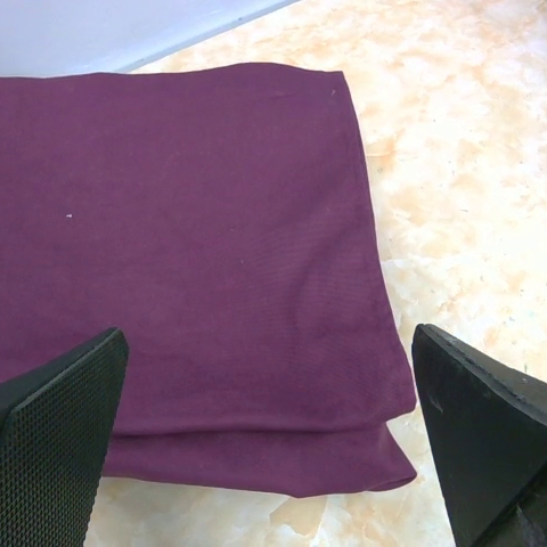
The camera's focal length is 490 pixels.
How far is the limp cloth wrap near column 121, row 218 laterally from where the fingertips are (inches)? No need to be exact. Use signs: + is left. 4
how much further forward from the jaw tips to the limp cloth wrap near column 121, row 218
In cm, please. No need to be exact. 18
